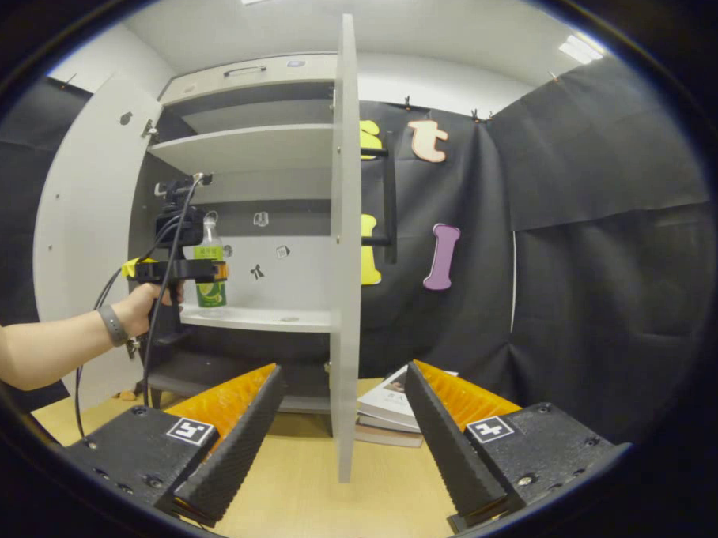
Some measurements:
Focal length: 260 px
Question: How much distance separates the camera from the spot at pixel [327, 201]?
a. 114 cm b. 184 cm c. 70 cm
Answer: c. 70 cm

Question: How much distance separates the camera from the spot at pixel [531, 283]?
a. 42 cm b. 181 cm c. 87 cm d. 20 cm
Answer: c. 87 cm

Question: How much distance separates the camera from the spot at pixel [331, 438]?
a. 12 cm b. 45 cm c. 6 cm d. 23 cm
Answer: b. 45 cm

